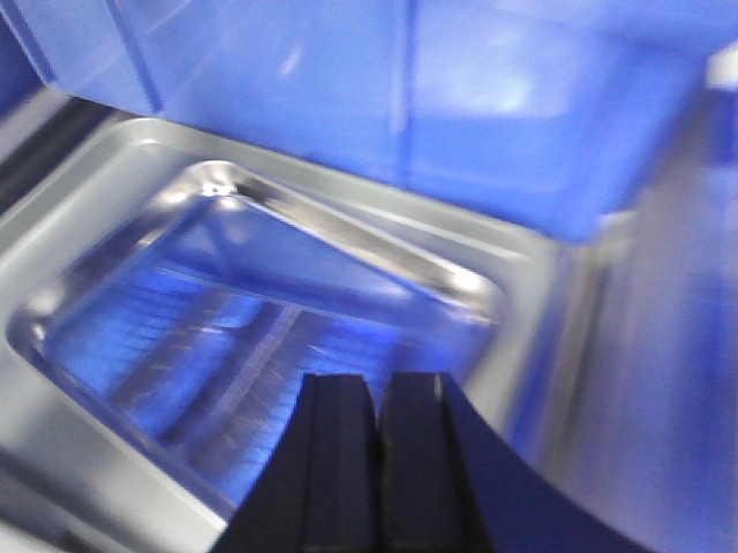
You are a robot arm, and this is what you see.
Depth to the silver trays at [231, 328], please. 0.343m
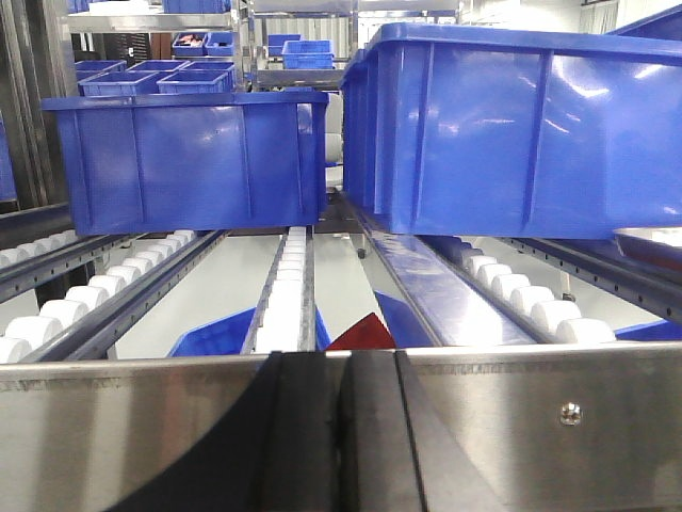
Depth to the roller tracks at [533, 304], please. 0.342m
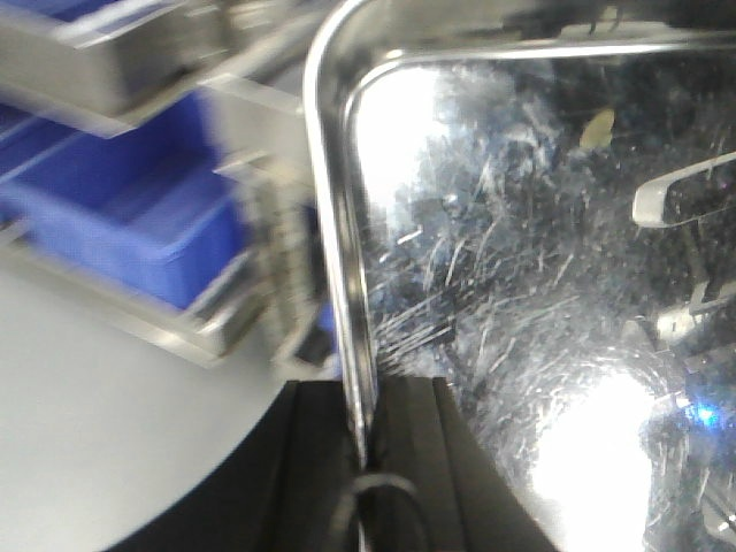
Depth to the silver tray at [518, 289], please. 0.160m
